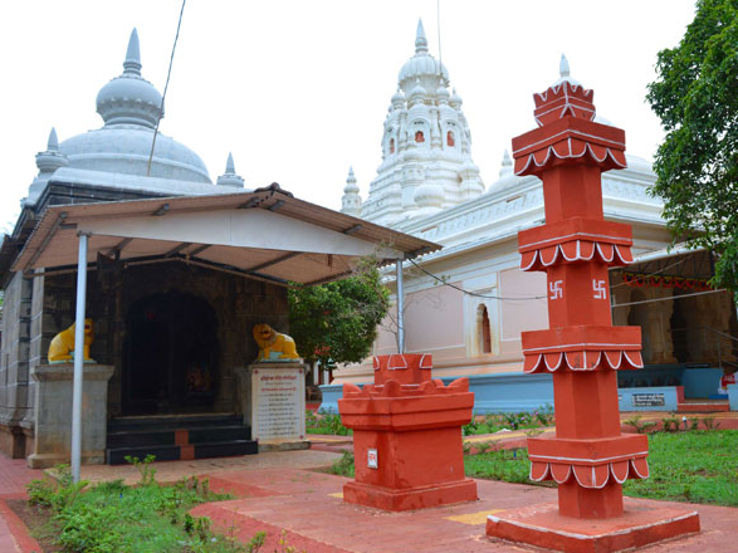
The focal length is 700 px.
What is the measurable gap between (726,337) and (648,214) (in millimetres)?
6122

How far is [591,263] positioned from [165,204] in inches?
219

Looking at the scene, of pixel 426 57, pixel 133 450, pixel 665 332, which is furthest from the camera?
pixel 426 57

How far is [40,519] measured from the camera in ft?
23.9

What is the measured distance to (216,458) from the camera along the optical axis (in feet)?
38.5

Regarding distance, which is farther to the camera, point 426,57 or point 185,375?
point 426,57

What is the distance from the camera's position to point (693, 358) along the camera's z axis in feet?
78.8

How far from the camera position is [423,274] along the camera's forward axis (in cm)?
2434

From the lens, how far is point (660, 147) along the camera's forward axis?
1219cm

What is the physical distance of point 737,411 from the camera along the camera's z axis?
15.8 m

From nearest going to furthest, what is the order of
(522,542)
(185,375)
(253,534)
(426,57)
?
(522,542), (253,534), (185,375), (426,57)

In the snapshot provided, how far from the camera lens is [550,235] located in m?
5.39

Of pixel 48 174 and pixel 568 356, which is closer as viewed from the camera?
pixel 568 356

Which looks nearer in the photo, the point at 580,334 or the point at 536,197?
the point at 580,334

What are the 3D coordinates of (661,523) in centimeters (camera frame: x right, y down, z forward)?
(204, 172, 484)

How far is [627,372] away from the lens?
21.3 metres

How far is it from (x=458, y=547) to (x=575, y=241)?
238 cm

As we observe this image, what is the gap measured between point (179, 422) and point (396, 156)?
28682 millimetres

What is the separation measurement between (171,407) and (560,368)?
9.51 m

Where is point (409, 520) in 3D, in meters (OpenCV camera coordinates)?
(0.34, 2.09, 5.97)

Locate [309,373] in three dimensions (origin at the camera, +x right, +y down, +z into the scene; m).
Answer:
(-3.90, 6.43, 46.13)

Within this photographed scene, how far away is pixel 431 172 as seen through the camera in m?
36.4

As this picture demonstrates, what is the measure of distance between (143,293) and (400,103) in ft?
103
